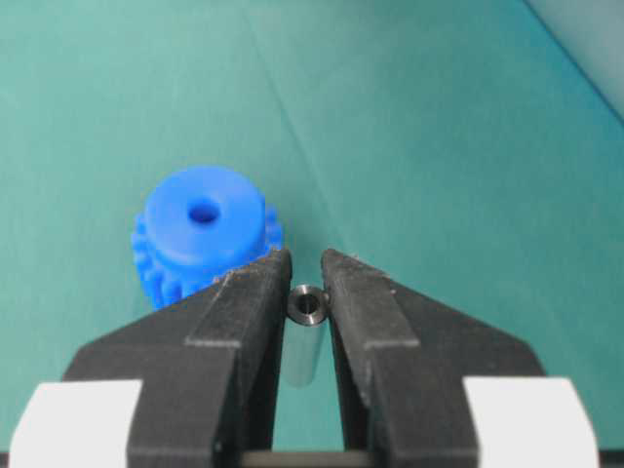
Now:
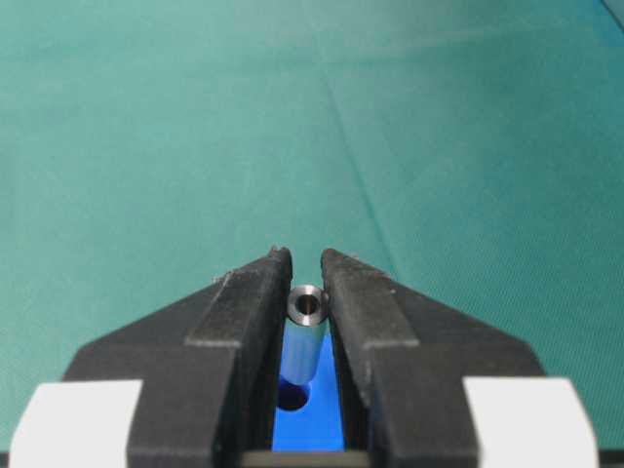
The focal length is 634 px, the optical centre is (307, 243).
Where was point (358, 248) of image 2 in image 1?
[272, 139]
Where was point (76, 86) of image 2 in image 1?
[26, 27]
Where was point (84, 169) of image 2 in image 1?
[34, 88]
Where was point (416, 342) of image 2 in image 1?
on the gripper
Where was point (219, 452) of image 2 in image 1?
on the gripper
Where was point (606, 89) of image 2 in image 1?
[483, 19]
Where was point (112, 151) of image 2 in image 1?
[59, 75]
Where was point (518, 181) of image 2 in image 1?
[408, 88]
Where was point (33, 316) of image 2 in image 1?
out of view
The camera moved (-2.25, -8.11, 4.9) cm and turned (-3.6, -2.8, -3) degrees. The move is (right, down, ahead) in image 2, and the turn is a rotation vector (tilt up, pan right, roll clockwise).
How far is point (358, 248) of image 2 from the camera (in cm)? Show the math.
Match in image 1: (272, 139)
Lens distortion: small
Without the rotation = (272, 139) rotated by (3.6, 2.8, 3) degrees = (309, 97)
Shift in y = 97 - 248 = -151 px
Pixels from centre = 97 - 243 = -146 px
Depth = (focal length * move down - pixels from centre * move ahead) / shift = (634 * (-8.11) - (-146) * 4.9) / (-151) = (-5141.74 - (-715.4)) / (-151) = -4426.34 / (-151) = 29.3 cm
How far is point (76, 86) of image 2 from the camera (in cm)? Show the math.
Match in image 1: (26, 27)
Lens distortion: small
Without the rotation = (26, 27) rotated by (3.6, 2.8, 3) degrees = (69, -27)
Shift in y = -27 - 86 = -113 px
Pixels from centre = -27 - 243 = -270 px
Depth = (focal length * move down - pixels from centre * move ahead) / shift = (634 * (-8.11) - (-270) * 4.9) / (-113) = (-5141.74 - (-1323)) / (-113) = -3818.74 / (-113) = 33.8 cm
